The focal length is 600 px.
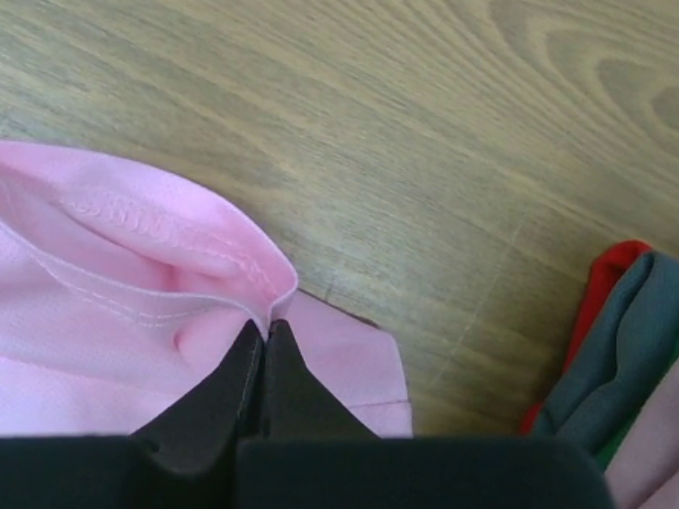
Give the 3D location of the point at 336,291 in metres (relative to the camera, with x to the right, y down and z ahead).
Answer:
(-0.001, 0.012, 0.191)

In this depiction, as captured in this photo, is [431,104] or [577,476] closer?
[577,476]

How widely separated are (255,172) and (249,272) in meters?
0.030

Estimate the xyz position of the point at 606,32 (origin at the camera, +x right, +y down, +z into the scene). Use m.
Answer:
(0.087, -0.072, 0.201)

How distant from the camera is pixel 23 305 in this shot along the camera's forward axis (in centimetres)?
17.3

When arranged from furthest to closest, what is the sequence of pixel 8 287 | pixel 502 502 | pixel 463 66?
pixel 463 66, pixel 8 287, pixel 502 502

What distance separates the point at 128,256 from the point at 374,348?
0.082m

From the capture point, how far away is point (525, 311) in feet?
0.674

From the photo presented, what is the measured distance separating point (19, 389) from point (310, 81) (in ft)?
0.423

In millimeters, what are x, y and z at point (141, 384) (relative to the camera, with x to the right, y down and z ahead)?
(-62, 41, 182)

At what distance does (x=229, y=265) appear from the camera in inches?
7.14

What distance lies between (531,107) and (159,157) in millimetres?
119

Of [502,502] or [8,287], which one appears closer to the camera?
[502,502]

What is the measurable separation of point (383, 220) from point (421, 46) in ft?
0.181

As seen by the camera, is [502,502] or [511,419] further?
[511,419]

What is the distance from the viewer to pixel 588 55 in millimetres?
201

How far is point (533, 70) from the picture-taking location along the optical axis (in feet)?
0.646

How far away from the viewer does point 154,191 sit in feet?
0.567

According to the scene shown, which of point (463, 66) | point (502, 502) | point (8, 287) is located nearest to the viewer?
point (502, 502)

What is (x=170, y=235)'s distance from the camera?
6.94 inches

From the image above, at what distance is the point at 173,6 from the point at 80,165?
5.4cm

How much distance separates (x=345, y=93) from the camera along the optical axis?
18.5cm

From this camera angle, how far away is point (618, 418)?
0.165 meters
